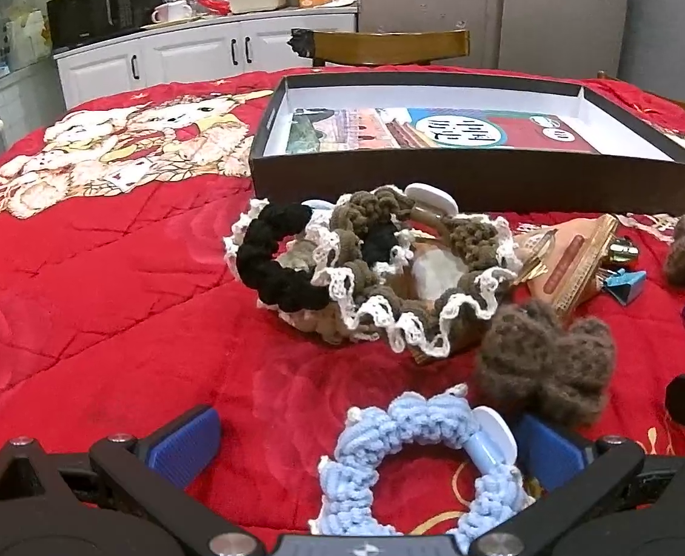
[INFO] range to the brown fuzzy hair clip @ (544, 363): 12.2cm
[INFO] range to the light blue crocheted scrunchie @ (417, 469): 13.6cm
[INFO] range to the open black box @ (481, 172): 25.2cm
[INFO] range to pixel (197, 300): 21.1cm
[INFO] range to pixel (215, 249): 24.6cm
[INFO] range to pixel (324, 321): 17.7cm
[INFO] depth at pixel (82, 447): 14.4cm
[INFO] pixel (167, 13) z-depth: 165.2cm
